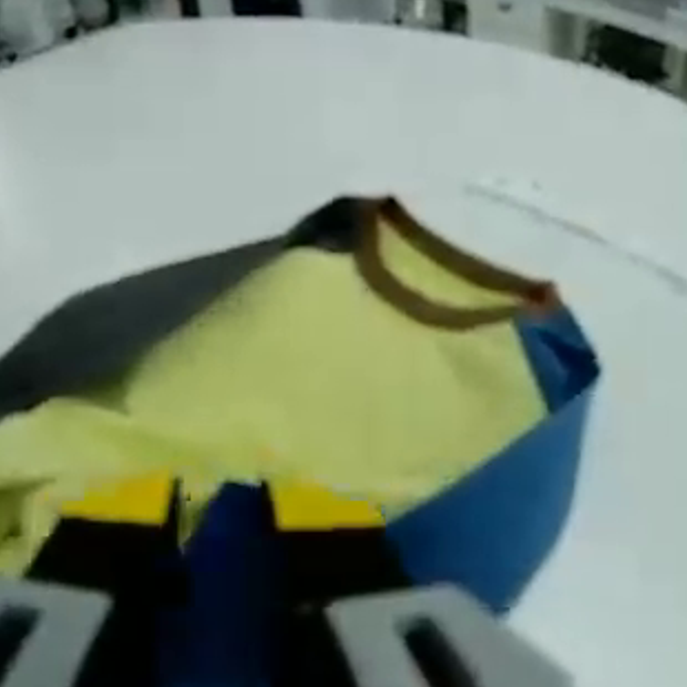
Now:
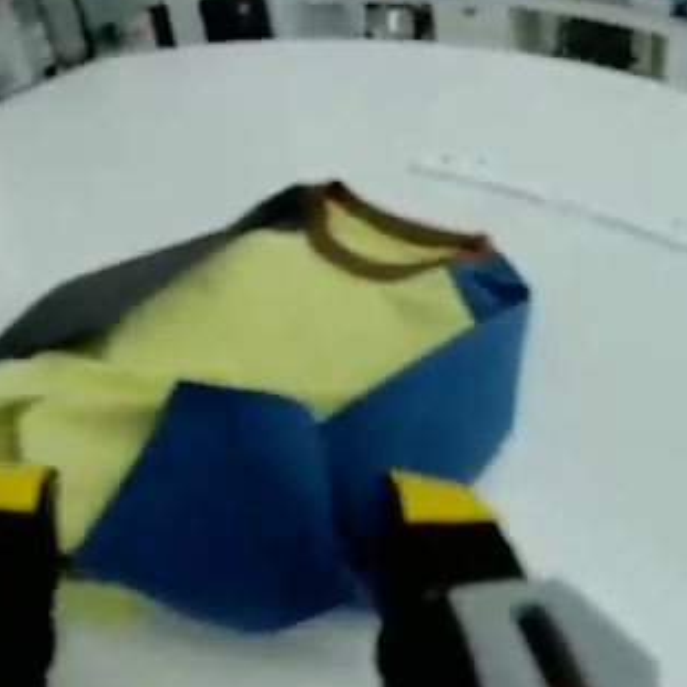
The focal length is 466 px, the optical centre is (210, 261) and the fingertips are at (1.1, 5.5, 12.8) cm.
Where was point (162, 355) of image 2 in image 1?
[189, 406]
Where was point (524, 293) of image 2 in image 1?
[592, 362]
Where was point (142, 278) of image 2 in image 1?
[173, 300]
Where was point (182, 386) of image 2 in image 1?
[229, 486]
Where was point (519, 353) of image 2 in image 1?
[585, 432]
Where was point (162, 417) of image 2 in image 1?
[204, 517]
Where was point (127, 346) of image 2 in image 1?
[148, 391]
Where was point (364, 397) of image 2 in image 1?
[440, 494]
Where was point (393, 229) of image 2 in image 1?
[453, 264]
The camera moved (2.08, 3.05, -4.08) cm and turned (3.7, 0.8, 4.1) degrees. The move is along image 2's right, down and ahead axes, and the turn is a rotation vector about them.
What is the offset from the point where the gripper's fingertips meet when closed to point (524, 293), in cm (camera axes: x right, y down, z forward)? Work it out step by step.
In image 1: (592, 362)
Lens distortion: too large to triangulate
Depth by eye ≈ 21.7 cm
Right of the camera ≈ 17.5 cm
Down from the camera ≈ 1.8 cm
From the fingertips = (right, down, depth) - fingertips = (17.5, 1.8, 21.7) - (1.1, 5.5, 12.8) = (16.4, -3.7, 8.9) cm
Would the fingertips close on that exact spot? no
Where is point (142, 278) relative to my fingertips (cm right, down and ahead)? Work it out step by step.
In image 1: (173, 300)
Lens distortion: small
Corrected for the turn = (173, 300) rotated by (-3.7, -0.8, -4.1) degrees = (170, 333)
Shift in y = 333 - 278 = 55 px
Pixels from centre = 333 - 261 = 72 px
Depth = (focal length · move down - pixels from centre · move ahead) / shift = (466 · 3.05 - 72 · (-4.08)) / 55 = (1421.3 - (-293.76)) / 55 = 1715.06 / 55 = 31.2 cm
Right of the camera = (x - centre x) · depth / focal length = (142 - 210) · 31.2 / 466 = -4.6 cm
Down from the camera = (y - centre y) · depth / focal length = (278 - 261) · 31.2 / 466 = 1.1 cm
From the fingertips = (right, down, depth) - fingertips = (-4.6, 1.1, 31.2) - (1.1, 5.5, 12.8) = (-5.7, -4.4, 18.4) cm
Would the fingertips close on that exact spot? no
